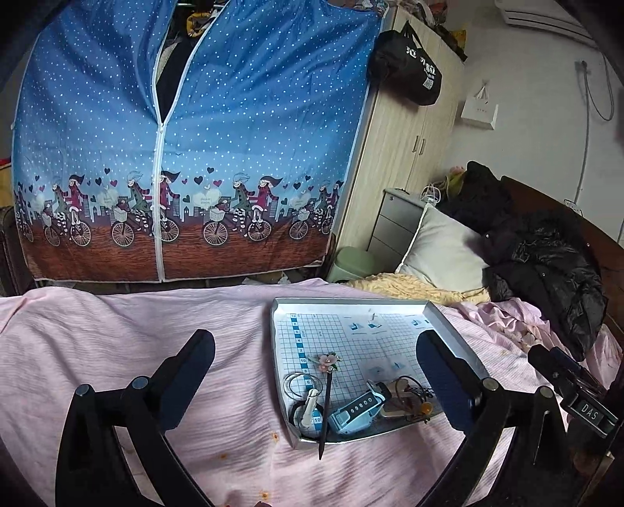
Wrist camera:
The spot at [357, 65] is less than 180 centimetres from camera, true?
Yes.

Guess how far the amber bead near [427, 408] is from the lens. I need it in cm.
The amber bead near [427, 408] sits about 23.9 centimetres away.

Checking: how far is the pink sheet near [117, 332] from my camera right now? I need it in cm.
Close to 26.0 centimetres.

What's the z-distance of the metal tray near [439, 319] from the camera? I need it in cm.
Close to 45.6 centimetres.

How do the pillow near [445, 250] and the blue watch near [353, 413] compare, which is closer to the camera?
The blue watch, it seems.

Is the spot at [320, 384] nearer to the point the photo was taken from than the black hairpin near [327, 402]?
No.

